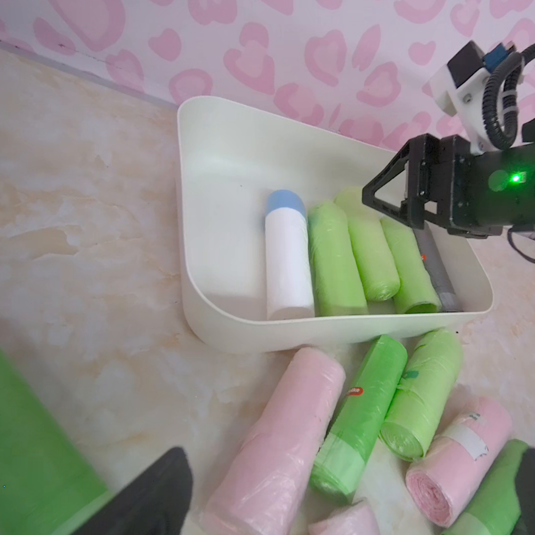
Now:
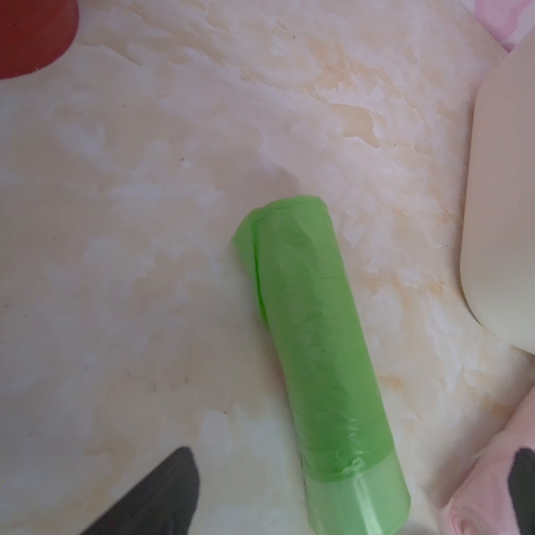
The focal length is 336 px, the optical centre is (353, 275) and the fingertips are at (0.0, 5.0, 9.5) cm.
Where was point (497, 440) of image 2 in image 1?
[249, 434]
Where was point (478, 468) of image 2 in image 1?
[230, 467]
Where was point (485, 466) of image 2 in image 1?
[233, 462]
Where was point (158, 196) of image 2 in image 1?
out of view
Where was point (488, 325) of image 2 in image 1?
[225, 350]
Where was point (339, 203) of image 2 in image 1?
[38, 317]
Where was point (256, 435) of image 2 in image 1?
out of view
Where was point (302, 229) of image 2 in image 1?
out of view
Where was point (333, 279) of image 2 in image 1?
[1, 390]
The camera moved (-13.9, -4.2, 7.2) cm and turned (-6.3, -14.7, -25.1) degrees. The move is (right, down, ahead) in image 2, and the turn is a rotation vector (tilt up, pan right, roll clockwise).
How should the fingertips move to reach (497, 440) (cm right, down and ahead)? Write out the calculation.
In image 1: (249, 434)
Lens distortion: small
With the camera's turn undone = (249, 434) rotated by (6.3, 14.7, 25.1) degrees = (294, 349)
Shift in x = 294 − 497 = -203 px
Pixels from centre = 294 − 353 = -59 px
Depth = (focal length × move right − pixels from centre × move ahead) / shift = (336 × (-13.9) − (-59) × 7.2) / (-203) = (-4670.4 − (-424.8)) / (-203) = -4245.6 / (-203) = 20.9 cm
Right of the camera ≈ 9.0 cm
Down from the camera ≈ 9.6 cm
Offset = (right, down, depth) − fingertips = (9.0, 9.6, 20.9) − (0.0, 5.0, 9.5) = (9.0, 4.6, 11.4) cm
Between the fingers? no
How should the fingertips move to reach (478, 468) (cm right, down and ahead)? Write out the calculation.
In image 1: (230, 467)
Lens distortion: small
With the camera's turn undone = (230, 467) rotated by (6.3, 14.7, 25.1) degrees = (269, 366)
Shift in x = 269 − 478 = -209 px
Pixels from centre = 269 − 353 = -84 px
Depth = (focal length × move right − pixels from centre × move ahead) / shift = (336 × (-13.9) − (-84) × 7.2) / (-209) = (-4670.4 − (-604.8)) / (-209) = -4065.6 / (-209) = 19.5 cm
Right of the camera ≈ 7.3 cm
Down from the camera ≈ 10.6 cm
Offset = (right, down, depth) − fingertips = (7.3, 10.6, 19.5) − (0.0, 5.0, 9.5) = (7.3, 5.6, 10.0) cm
Between the fingers? no
